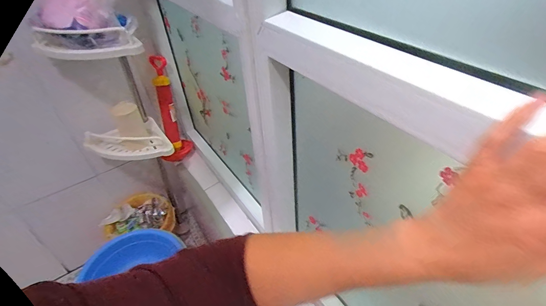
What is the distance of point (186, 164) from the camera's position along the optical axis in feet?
3.953

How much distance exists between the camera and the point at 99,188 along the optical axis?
129.0 centimetres

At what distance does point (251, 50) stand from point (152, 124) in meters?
0.757

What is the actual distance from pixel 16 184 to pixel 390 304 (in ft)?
4.208

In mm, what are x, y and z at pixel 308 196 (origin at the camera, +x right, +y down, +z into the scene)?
(75, 92, 675)

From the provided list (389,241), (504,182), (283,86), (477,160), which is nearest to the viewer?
(504,182)

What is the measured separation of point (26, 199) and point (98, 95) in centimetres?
49.7

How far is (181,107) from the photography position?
1.190 meters

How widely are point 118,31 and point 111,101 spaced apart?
451 millimetres

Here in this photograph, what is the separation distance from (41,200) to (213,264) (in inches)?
48.06

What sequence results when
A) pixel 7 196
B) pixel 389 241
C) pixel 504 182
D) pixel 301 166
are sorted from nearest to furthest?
pixel 504 182, pixel 389 241, pixel 301 166, pixel 7 196

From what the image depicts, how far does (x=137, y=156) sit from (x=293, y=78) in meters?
0.723

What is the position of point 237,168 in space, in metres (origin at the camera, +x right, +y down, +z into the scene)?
(-0.117, 0.050, 1.056)

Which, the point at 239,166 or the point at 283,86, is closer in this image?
the point at 283,86

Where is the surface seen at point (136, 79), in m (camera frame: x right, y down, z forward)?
(-0.469, -0.253, 1.083)

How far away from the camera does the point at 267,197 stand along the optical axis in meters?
0.791

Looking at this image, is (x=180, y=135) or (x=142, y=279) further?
(x=180, y=135)

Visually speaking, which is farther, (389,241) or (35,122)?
(35,122)

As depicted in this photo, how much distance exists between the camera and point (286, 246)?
12.59 inches

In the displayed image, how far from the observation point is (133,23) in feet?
2.827

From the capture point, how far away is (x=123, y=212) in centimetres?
128.3

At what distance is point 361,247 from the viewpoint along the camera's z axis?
280 mm

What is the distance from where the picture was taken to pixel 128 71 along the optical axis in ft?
3.169
